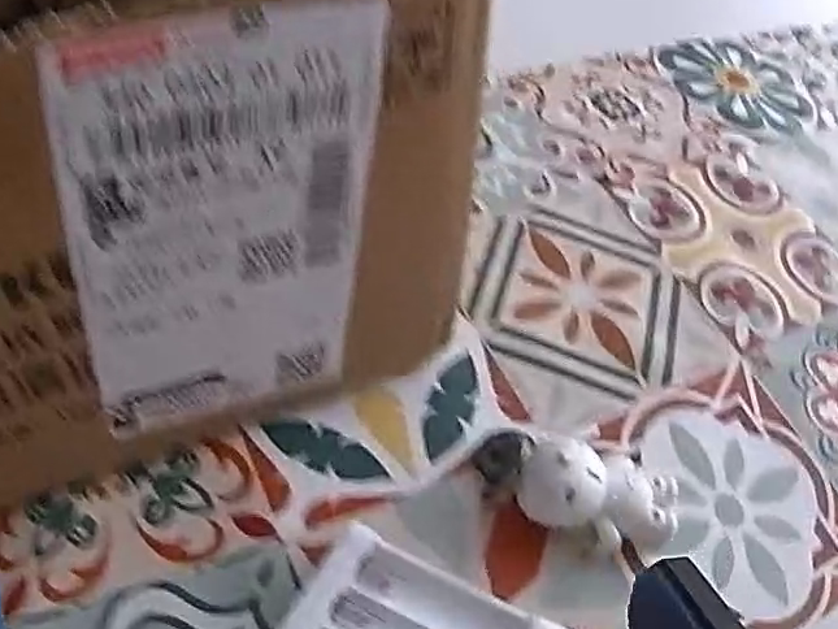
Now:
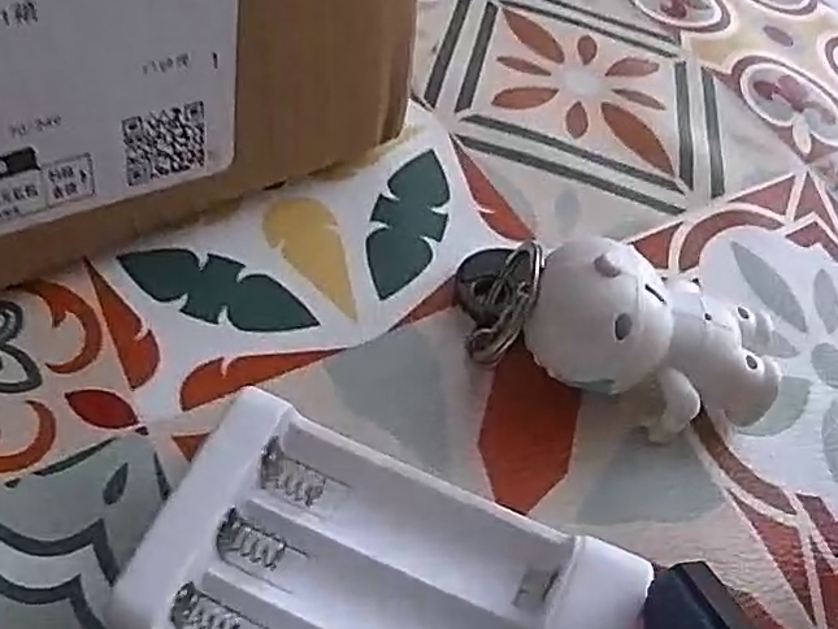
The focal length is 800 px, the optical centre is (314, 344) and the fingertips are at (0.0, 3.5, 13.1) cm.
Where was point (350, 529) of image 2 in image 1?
[407, 606]
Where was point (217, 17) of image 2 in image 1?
[339, 300]
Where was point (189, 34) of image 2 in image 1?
[321, 310]
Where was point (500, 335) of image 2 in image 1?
[501, 491]
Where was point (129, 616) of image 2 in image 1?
out of view
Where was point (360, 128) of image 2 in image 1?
[422, 346]
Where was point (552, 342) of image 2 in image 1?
[530, 499]
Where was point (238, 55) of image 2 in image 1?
[349, 317]
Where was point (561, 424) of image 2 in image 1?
[536, 546]
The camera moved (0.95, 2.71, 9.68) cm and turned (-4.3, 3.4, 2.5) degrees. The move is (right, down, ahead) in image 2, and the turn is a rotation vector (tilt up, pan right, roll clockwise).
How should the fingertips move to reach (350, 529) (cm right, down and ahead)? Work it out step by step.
Same point in image 1: (407, 606)
Lens distortion: too large to triangulate
Depth ≈ 12.9 cm
Right of the camera = (x - centre x) * depth / focal length = (350 - 314) * 12.9 / 800 = 0.6 cm
Down from the camera = (y - centre y) * depth / focal length = (529 - 344) * 12.9 / 800 = 3.0 cm
From the fingertips = (right, down, depth) - fingertips = (0.6, 3.0, 12.9) - (0.0, 3.5, 13.1) = (0.6, -0.5, -0.2) cm
Between the fingers? yes
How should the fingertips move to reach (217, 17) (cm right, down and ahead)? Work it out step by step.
Same point in image 1: (339, 300)
Lens distortion: too large to triangulate
Depth ≈ 13.1 cm
Right of the camera ≈ -1.7 cm
Down from the camera ≈ -5.7 cm
From the fingertips = (right, down, depth) - fingertips = (-1.7, -5.7, 13.1) - (0.0, 3.5, 13.1) = (-1.7, -9.2, 0.0) cm
Between the fingers? no
